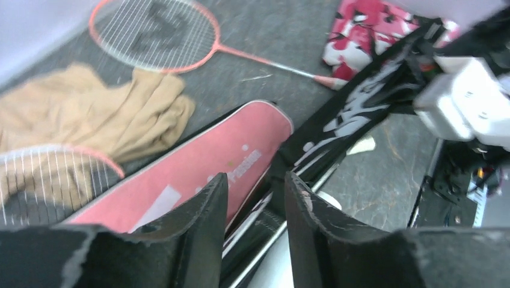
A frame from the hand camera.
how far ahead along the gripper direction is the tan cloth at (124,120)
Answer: 0.197 meters
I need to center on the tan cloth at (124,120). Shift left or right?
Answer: left
